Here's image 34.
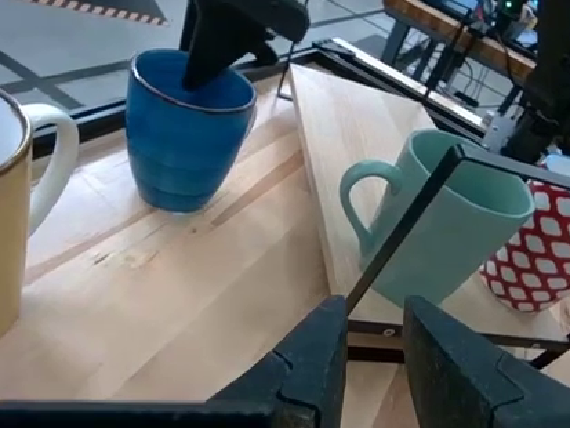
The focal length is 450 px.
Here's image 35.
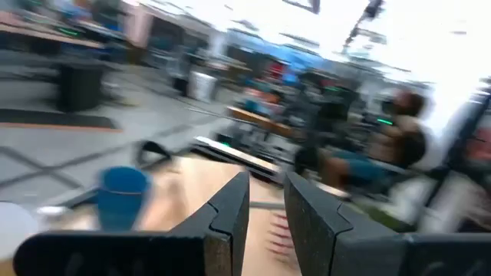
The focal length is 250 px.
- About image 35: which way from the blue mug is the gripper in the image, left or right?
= right
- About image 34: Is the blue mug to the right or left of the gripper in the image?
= left
